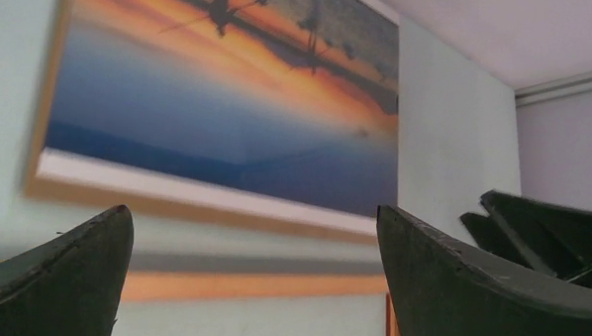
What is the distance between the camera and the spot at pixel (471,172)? 680 mm
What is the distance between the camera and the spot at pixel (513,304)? 74 mm
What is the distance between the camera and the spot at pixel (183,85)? 345 mm
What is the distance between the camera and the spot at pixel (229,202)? 360 mm
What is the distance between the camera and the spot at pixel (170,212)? 324 mm
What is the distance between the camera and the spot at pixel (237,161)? 371 mm
